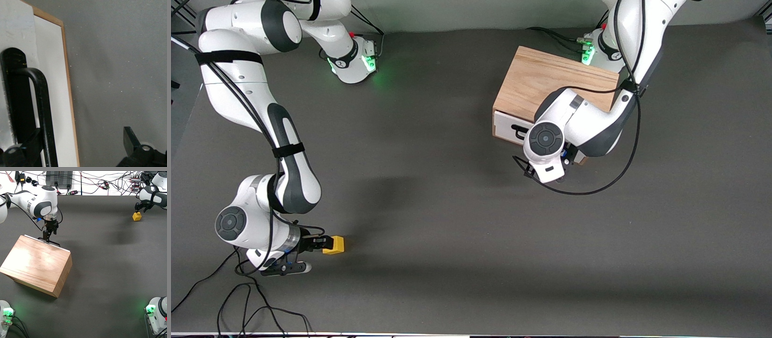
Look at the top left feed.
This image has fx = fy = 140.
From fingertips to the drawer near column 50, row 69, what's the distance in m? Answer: 0.132
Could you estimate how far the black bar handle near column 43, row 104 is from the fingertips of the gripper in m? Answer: 0.068
